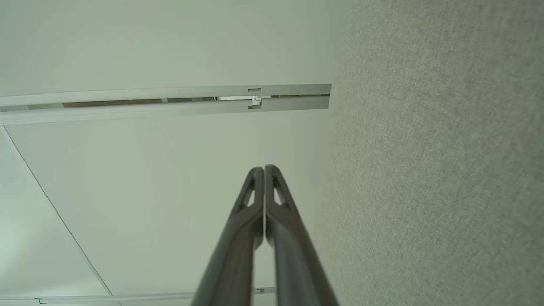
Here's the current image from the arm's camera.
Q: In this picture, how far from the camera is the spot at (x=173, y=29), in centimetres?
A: Estimated at 62.2cm.
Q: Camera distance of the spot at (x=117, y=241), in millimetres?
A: It's 1005mm away.
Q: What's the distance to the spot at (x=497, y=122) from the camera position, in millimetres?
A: 140mm.
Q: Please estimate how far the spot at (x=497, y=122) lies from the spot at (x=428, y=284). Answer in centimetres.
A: My estimate is 12.7cm.
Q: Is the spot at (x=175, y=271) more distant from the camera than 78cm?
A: Yep.
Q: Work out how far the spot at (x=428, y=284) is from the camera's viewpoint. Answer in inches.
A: Roughly 7.6in from the viewpoint.
